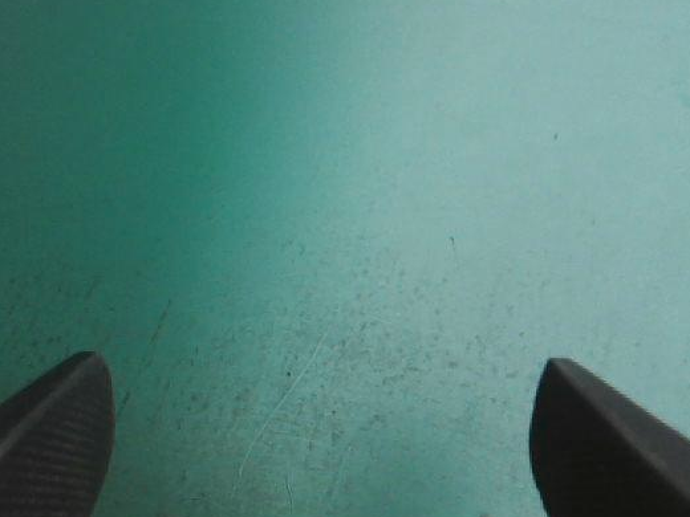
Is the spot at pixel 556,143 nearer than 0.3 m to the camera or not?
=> nope
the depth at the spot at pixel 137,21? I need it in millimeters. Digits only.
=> 437
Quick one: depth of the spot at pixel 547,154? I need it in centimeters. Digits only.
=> 38.5
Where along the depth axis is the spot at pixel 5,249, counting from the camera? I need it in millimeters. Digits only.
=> 392
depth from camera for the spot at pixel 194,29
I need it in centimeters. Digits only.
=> 43.2
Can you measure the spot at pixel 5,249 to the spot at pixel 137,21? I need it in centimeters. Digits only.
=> 17.5
